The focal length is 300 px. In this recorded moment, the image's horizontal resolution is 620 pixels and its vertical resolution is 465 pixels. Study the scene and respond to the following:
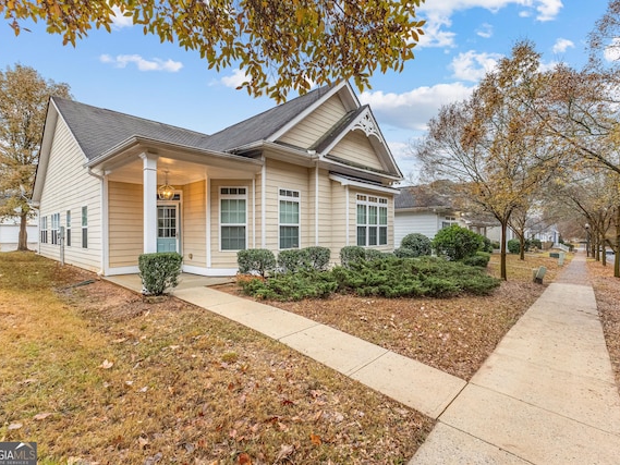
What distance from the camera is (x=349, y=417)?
105 inches

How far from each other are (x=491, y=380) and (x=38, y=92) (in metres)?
25.1

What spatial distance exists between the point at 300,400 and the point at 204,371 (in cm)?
123

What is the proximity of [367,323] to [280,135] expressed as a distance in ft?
21.7

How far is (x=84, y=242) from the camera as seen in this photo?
10970 millimetres

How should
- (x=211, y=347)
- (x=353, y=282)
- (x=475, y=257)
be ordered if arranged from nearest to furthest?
1. (x=211, y=347)
2. (x=353, y=282)
3. (x=475, y=257)

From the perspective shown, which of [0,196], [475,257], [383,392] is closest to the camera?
[383,392]

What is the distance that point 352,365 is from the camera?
3.68m

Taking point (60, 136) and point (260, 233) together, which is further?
point (60, 136)

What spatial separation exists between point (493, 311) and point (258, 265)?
18.9 feet

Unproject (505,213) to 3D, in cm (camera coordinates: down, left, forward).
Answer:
(-66, -690, 1027)

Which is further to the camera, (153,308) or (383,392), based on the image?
(153,308)

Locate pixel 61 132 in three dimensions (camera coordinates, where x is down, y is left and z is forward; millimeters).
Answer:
(-4253, 10507, 12736)

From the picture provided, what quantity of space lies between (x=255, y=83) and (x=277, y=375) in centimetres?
376

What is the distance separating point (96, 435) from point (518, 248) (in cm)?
3490

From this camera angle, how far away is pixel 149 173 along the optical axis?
664cm

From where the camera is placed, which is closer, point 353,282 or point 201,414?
point 201,414

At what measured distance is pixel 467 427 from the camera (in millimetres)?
2594

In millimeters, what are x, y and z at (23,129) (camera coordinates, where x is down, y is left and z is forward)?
(-6062, 16733, 17629)

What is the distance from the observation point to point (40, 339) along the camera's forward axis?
4.26 m

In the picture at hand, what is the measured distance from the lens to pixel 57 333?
450cm

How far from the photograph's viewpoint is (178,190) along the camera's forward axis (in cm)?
1049

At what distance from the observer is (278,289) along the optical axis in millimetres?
6936
